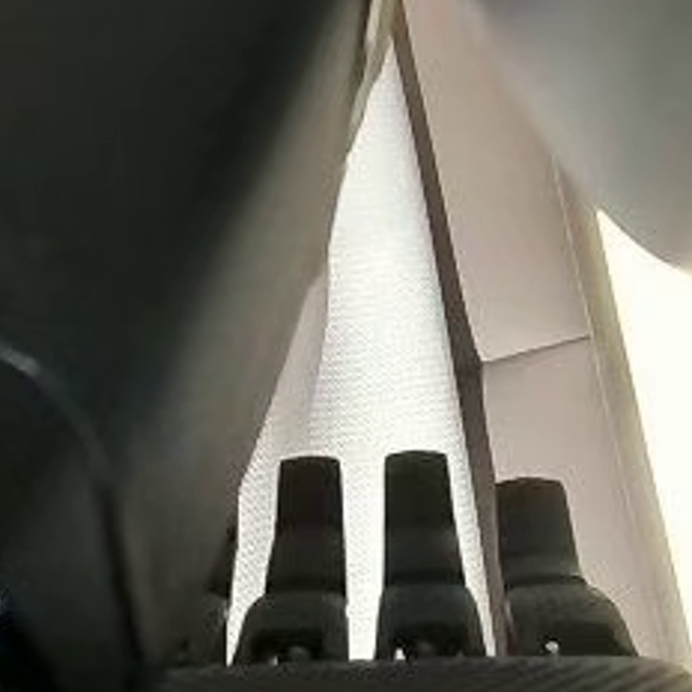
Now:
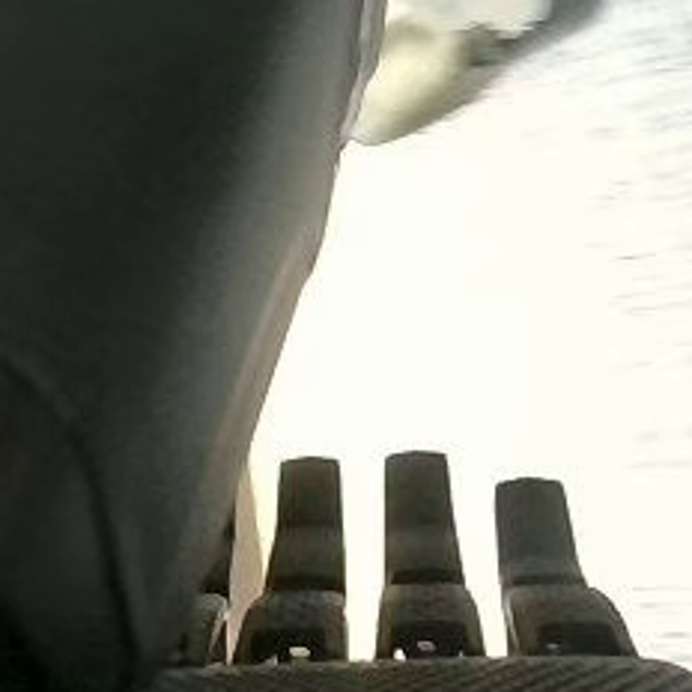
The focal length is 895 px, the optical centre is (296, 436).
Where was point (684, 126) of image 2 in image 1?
out of view
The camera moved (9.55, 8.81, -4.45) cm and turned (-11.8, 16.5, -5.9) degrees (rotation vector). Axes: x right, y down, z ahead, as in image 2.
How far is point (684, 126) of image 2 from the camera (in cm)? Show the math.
In image 1: out of view, so can't triangulate
Depth: about 56.8 cm
